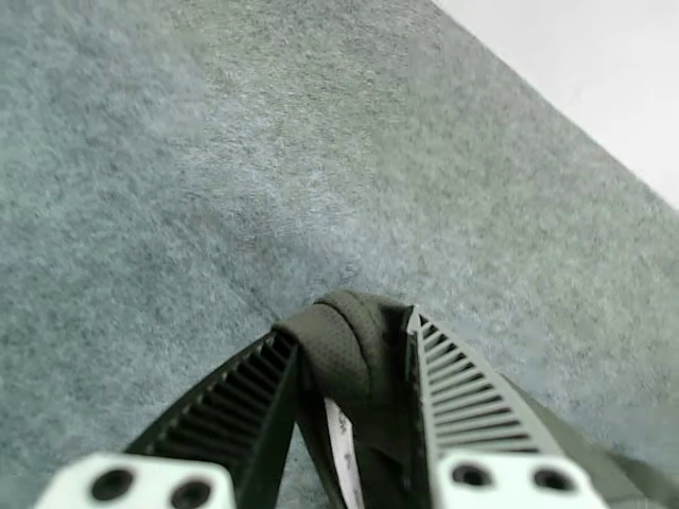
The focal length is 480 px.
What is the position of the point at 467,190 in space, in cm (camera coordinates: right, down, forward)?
(8.2, -4.2, 30.7)

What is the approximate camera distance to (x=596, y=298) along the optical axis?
29.7 centimetres

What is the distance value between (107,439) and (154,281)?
68 mm

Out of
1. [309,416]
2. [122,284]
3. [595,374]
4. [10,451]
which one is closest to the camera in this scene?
[309,416]

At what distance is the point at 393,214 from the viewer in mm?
279

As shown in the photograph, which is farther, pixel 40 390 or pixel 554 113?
pixel 554 113

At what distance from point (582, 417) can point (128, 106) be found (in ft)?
0.96

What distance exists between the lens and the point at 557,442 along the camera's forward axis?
82mm

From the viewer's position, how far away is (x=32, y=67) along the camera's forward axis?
9.94 inches

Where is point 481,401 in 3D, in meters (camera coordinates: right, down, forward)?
(0.027, 0.028, 0.093)

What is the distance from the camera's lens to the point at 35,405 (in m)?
0.18

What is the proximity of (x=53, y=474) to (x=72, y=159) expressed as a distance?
14.2cm

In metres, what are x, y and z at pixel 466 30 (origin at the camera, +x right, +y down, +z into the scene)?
(0.104, -0.184, 0.394)

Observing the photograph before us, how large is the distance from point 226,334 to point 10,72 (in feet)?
0.59

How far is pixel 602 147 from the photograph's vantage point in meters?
0.38

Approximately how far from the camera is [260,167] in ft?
0.87

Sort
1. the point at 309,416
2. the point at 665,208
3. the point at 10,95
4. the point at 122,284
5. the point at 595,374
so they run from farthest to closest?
the point at 665,208 → the point at 595,374 → the point at 10,95 → the point at 122,284 → the point at 309,416

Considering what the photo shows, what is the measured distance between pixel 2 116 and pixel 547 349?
0.31 metres

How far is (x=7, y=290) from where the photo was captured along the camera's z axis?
19.8 cm

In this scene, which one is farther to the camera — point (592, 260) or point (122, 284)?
point (592, 260)

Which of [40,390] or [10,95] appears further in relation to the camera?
[10,95]

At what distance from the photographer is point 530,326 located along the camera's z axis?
27.1cm

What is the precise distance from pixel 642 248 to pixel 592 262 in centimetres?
5.1
